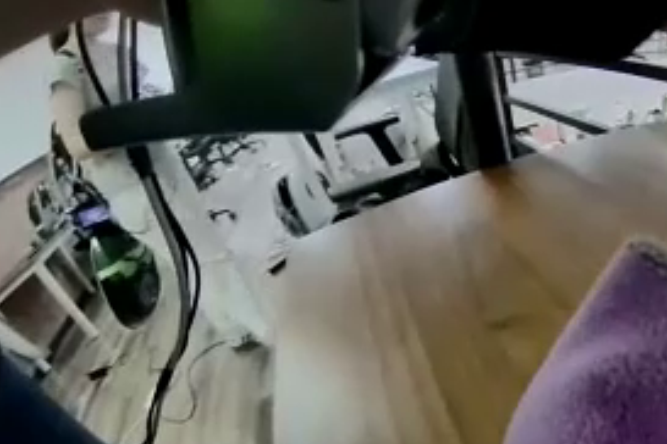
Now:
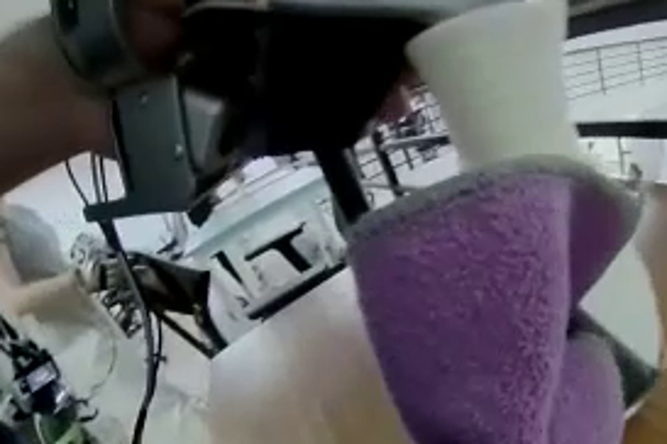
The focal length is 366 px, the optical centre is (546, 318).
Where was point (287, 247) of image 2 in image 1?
[379, 134]
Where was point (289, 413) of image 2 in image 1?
[382, 342]
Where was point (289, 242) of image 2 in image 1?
[383, 130]
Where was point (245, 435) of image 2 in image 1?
[323, 353]
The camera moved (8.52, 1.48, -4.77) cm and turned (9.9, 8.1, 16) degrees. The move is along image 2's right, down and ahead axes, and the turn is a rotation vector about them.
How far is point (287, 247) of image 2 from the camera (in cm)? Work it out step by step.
Match in image 1: (379, 134)
Lens distortion: too large to triangulate
Depth by eye ≈ 125.3 cm
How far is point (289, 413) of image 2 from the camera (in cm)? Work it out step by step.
Match in image 1: (382, 342)
Lens distortion: too large to triangulate
Depth by eye ≈ 28.3 cm
